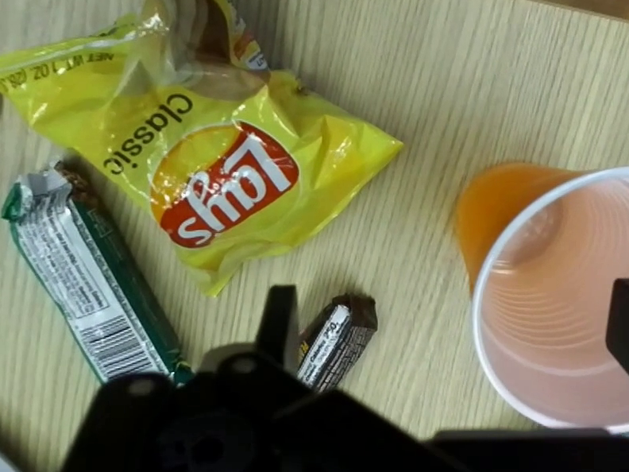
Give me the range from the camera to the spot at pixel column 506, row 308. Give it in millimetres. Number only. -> 268
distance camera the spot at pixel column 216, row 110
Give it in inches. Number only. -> 8.6
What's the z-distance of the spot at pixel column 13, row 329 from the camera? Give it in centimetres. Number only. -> 31.9
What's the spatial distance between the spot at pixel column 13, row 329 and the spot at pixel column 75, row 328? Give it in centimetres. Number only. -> 5.2
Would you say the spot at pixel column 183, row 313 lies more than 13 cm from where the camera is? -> yep
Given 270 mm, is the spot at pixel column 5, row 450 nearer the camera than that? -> nope
